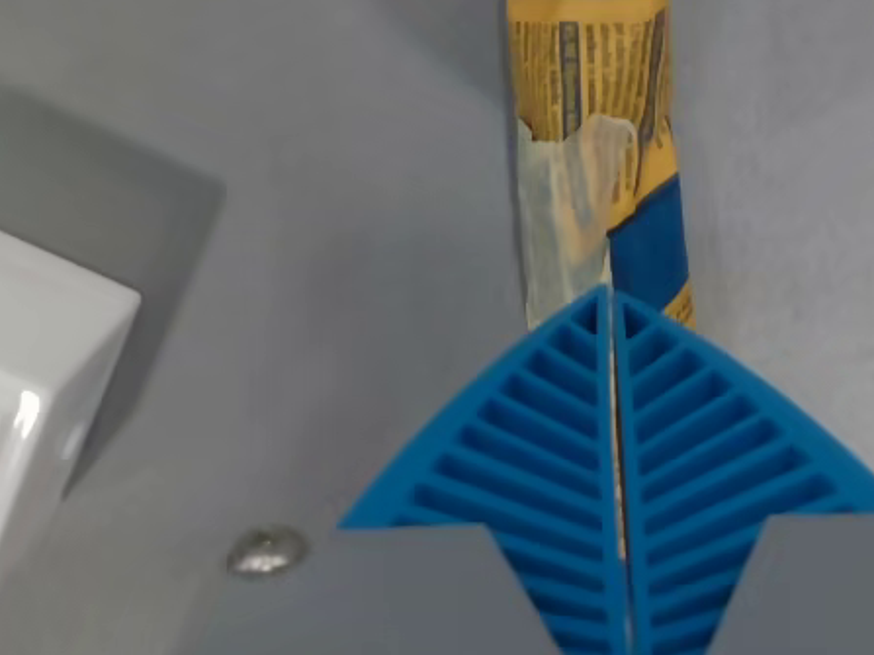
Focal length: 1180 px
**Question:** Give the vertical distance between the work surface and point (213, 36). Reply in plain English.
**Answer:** Its height is 0.0 cm.

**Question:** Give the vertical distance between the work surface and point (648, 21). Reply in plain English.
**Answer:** Its height is 3.3 cm.

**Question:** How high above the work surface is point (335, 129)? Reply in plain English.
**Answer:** It's 0.0 cm up.

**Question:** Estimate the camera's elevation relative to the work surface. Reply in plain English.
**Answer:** The camera is at 23.6 cm.

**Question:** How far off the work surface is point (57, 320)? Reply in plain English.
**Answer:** It's 2.1 cm up.

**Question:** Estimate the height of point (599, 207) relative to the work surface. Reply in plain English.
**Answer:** It's 2.9 cm up.

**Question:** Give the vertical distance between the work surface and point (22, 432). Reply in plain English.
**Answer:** It's 4.6 cm up.

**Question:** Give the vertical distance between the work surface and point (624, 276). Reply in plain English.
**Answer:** It's 2.8 cm up.

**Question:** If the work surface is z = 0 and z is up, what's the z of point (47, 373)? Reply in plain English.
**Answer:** It's 3.9 cm up.

